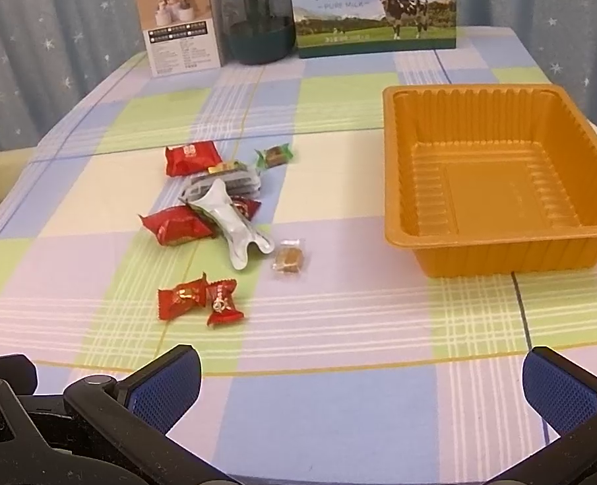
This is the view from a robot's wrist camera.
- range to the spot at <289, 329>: 39.0 cm
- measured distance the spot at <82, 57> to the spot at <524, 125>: 104.8 cm
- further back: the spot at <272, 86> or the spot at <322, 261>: the spot at <272, 86>
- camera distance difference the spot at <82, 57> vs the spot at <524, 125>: 57.0 cm
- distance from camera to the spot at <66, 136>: 73.8 cm
